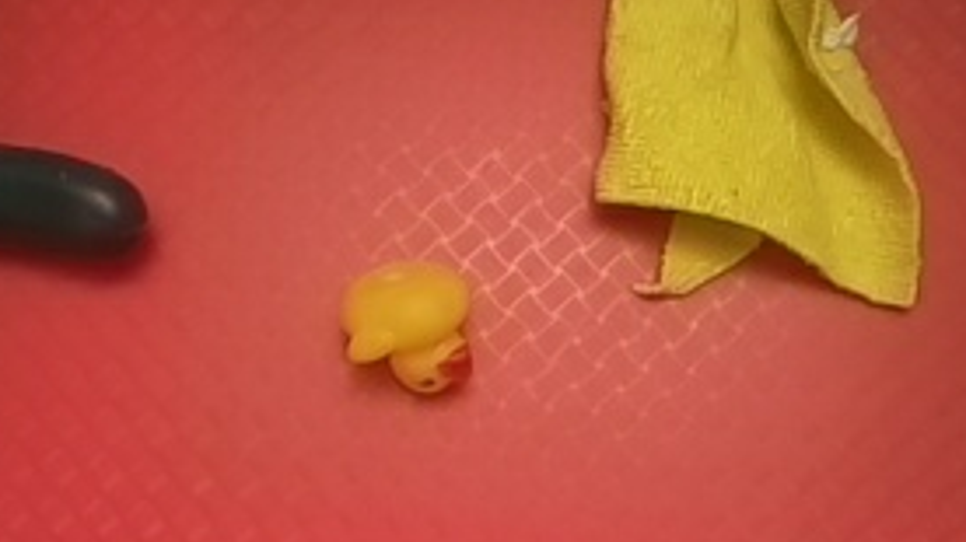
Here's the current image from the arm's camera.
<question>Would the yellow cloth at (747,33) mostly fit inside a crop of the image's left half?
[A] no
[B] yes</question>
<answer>[A]</answer>
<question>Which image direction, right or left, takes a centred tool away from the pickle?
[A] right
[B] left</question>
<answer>[A]</answer>
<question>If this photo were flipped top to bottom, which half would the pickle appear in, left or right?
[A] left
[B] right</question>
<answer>[A]</answer>
